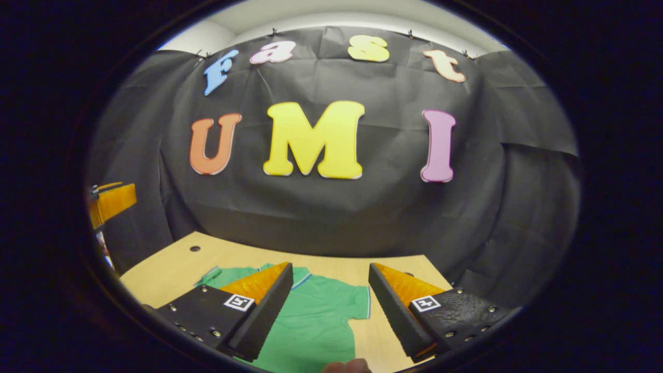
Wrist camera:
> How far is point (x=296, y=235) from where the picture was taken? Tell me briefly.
59.0 cm.
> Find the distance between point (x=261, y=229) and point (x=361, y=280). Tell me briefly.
About 42.6 cm, straight-line.
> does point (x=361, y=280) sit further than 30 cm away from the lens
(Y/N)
Y
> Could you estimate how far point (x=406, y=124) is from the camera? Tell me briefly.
Roughly 50.0 cm.
